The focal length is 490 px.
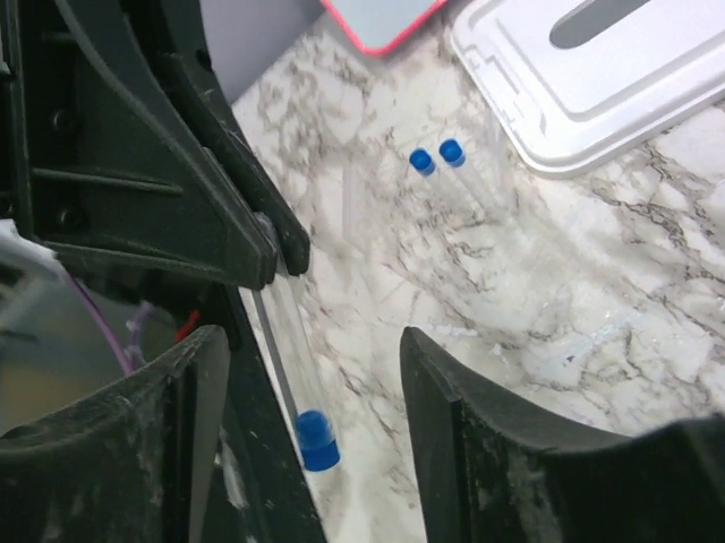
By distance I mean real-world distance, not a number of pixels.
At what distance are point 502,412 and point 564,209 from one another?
300mm

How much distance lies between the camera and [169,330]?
0.532 meters

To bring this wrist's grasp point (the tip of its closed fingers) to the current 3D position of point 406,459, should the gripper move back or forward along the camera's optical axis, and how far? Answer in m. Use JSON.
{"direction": "forward", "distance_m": 0.192}

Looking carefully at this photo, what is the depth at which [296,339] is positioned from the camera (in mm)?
432

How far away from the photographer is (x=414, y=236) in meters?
0.410

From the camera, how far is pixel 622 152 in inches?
13.49

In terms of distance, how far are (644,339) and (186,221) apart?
270 mm

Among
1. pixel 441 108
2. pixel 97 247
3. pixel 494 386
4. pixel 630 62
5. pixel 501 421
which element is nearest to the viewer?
pixel 501 421

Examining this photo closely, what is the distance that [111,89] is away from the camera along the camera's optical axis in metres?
0.139

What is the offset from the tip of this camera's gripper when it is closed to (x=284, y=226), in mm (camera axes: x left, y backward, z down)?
(8, 1, -33)

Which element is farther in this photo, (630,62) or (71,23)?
(630,62)

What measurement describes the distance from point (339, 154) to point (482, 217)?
0.179m

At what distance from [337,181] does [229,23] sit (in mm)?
306

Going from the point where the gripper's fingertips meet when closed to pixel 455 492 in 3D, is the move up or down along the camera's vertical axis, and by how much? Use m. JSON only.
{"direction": "down", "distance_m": 0.017}

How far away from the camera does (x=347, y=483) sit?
1.169 ft

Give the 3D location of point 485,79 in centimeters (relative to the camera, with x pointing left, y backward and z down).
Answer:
(-10.1, -41.5, -15.9)

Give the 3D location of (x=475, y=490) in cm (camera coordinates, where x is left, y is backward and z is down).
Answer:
(-1.6, -7.1, 3.1)

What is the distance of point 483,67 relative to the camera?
1.384 feet

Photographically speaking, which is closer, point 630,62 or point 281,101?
point 630,62

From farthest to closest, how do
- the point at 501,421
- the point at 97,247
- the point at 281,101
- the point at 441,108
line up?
the point at 281,101, the point at 441,108, the point at 97,247, the point at 501,421

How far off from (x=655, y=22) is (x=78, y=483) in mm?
427

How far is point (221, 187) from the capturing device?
0.445 ft

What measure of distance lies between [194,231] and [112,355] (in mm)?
527

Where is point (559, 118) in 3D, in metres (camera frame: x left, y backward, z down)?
(-0.143, -0.367, -0.112)

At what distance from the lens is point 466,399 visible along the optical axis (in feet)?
0.289

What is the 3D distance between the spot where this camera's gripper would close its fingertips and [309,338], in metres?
0.283

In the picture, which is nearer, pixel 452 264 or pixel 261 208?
pixel 261 208
